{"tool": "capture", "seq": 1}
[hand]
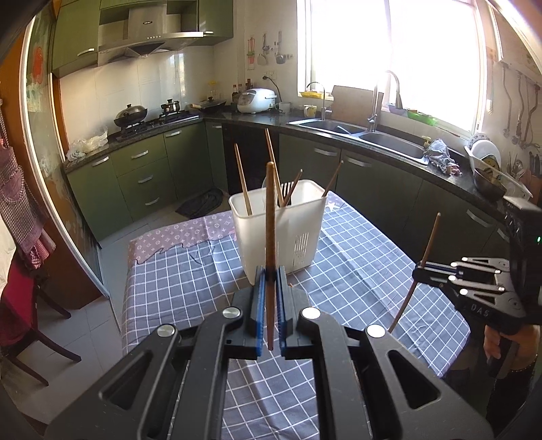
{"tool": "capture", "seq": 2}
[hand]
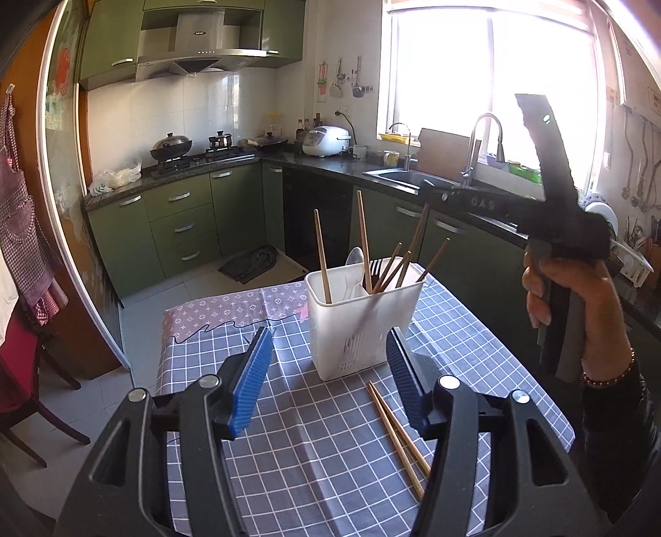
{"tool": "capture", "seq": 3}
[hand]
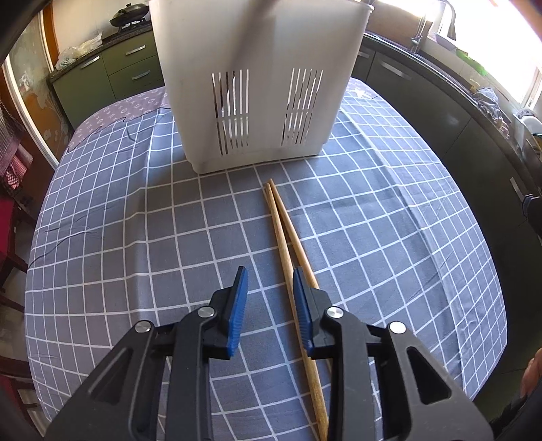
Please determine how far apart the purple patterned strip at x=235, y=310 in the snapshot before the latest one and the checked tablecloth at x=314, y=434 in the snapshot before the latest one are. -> The Euclidean distance from the purple patterned strip at x=235, y=310 in the snapshot before the latest one to the checked tablecloth at x=314, y=434 in the snapshot before the latest one measures 0.282 m.
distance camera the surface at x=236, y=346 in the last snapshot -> The depth at the surface at x=236, y=346 in the last snapshot is 0.072 m.
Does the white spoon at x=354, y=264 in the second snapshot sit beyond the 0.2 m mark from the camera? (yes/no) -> yes
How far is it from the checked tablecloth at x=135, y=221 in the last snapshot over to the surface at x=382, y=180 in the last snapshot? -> The estimated distance from the surface at x=382, y=180 in the last snapshot to the checked tablecloth at x=135, y=221 in the last snapshot is 0.241 m.
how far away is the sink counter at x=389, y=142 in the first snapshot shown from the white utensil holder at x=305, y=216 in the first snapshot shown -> The white utensil holder at x=305, y=216 in the first snapshot shown and the sink counter at x=389, y=142 in the first snapshot shown sit about 1.059 m from each other.
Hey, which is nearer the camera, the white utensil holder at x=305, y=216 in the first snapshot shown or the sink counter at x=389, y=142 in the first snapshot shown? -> Between the sink counter at x=389, y=142 in the first snapshot shown and the white utensil holder at x=305, y=216 in the first snapshot shown, the nearer to the camera turns out to be the white utensil holder.
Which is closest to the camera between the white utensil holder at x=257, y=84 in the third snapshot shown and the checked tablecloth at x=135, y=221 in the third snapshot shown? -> Between the white utensil holder at x=257, y=84 in the third snapshot shown and the checked tablecloth at x=135, y=221 in the third snapshot shown, the one closer to the camera is the white utensil holder.
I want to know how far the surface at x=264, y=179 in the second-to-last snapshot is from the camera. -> The z-distance from the camera to the surface at x=264, y=179 in the second-to-last snapshot is 1.713 m.
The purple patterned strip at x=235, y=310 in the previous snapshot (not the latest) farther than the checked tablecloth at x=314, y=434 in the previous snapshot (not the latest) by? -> The depth of the purple patterned strip at x=235, y=310 in the previous snapshot (not the latest) exceeds that of the checked tablecloth at x=314, y=434 in the previous snapshot (not the latest) by 0.191 m.
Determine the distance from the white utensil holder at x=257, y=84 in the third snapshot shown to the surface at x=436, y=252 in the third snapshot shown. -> The straight-line distance between the white utensil holder at x=257, y=84 in the third snapshot shown and the surface at x=436, y=252 in the third snapshot shown is 0.217 m.
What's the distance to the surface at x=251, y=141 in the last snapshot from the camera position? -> Along the camera's viewing axis, the surface at x=251, y=141 in the last snapshot is 0.162 m out.
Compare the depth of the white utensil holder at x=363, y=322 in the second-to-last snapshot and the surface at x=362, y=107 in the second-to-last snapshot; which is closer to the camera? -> Comparing how far the white utensil holder at x=363, y=322 in the second-to-last snapshot and the surface at x=362, y=107 in the second-to-last snapshot are from the camera, the nearer is the white utensil holder at x=363, y=322 in the second-to-last snapshot.
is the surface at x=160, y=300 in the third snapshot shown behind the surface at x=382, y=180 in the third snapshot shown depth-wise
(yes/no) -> no
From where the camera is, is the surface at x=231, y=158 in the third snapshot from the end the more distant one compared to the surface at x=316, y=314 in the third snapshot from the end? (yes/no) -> yes
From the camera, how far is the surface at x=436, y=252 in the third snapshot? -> The z-distance from the camera to the surface at x=436, y=252 in the third snapshot is 0.158 m.
